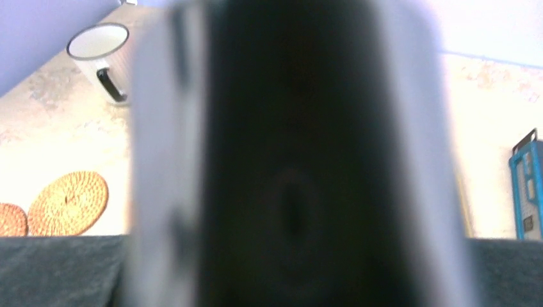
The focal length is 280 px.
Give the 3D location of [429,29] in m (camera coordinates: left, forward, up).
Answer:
(-0.272, 0.491, 0.229)

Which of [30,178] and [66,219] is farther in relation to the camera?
[30,178]

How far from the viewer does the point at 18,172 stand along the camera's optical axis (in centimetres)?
39.4

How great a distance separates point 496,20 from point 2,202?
0.782 m

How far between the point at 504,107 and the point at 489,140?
75 millimetres

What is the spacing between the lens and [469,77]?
44.7cm

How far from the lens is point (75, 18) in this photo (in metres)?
0.617

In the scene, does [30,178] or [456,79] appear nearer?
[30,178]

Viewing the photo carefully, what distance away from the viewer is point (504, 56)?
1.580ft

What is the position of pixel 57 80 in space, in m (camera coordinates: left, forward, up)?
(0.407, 0.509, 0.145)

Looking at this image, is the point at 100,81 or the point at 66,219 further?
the point at 100,81

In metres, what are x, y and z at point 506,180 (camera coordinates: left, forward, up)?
(-0.285, 0.341, -0.028)

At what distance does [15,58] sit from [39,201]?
1.172 feet

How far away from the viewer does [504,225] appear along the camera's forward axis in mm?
310

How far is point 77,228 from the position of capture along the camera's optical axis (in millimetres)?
337

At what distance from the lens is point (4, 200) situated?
0.370 metres

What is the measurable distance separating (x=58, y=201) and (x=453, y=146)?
1.738 feet

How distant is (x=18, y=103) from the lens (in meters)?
0.479

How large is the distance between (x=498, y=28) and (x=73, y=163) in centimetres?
70.1

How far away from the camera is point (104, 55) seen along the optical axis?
38.0 cm

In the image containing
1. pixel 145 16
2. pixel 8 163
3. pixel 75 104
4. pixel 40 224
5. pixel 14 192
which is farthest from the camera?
pixel 145 16

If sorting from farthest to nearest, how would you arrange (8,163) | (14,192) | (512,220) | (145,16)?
1. (145,16)
2. (8,163)
3. (14,192)
4. (512,220)

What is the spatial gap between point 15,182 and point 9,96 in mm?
210
